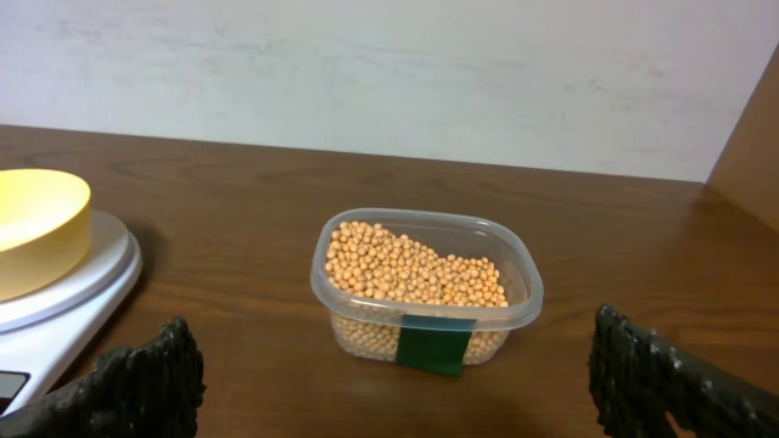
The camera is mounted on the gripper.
The gap from the gripper tips to the white scale at (52, 318) is around 28.8 cm.
The approach-axis offset between the TCP and the green label at (431, 348) is 13.6 cm.
The pale yellow bowl at (44, 195) is located 34.7 cm from the end effector's fingertips.
The green label at (431, 348) lies to the gripper's right.
